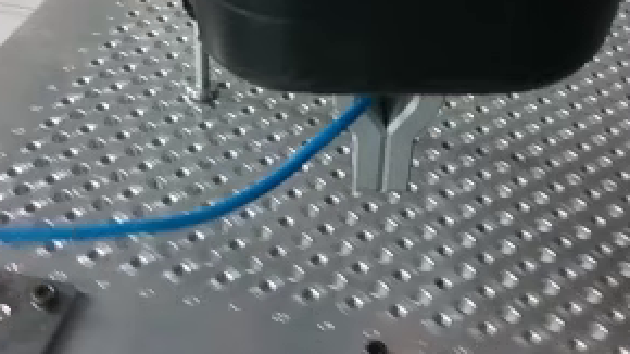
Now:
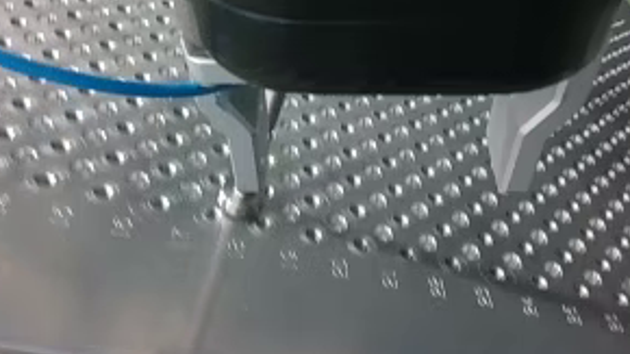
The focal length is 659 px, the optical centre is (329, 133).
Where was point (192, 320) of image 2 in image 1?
out of view
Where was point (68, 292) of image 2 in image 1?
out of view
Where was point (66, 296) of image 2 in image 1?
out of view
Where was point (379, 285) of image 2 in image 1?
out of view
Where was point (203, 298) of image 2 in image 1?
out of view
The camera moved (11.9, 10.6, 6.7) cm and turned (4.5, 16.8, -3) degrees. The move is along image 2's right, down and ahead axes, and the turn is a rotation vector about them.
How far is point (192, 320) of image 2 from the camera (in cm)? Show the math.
Match in image 1: out of view, so can't triangulate
Depth: about 20.8 cm
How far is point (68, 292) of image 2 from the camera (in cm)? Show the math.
Match in image 1: out of view, so can't triangulate
Depth: about 20.2 cm
